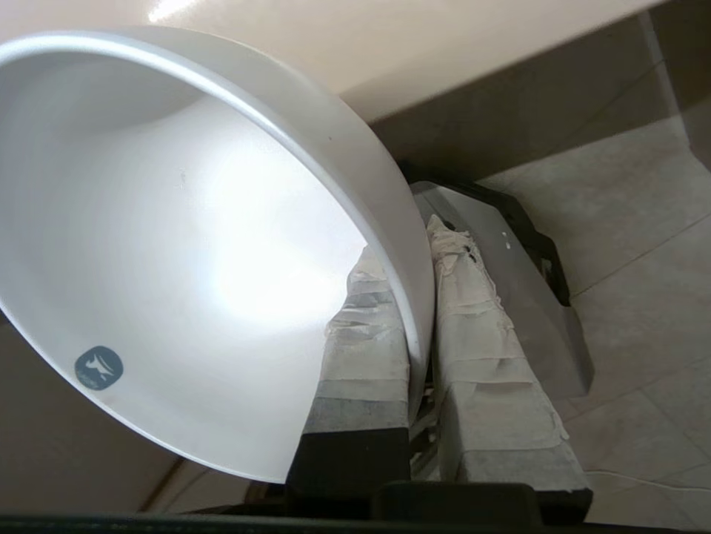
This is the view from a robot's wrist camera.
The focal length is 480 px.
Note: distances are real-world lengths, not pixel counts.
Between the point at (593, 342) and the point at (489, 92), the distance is 71.4 cm.
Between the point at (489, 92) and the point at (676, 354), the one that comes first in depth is the point at (489, 92).
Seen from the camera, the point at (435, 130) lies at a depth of 109.1 cm.
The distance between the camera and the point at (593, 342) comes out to 124.6 cm.
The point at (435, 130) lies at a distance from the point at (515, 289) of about 40.9 cm.
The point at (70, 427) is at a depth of 108.1 cm.
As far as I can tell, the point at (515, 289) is 95.0 cm from the camera.
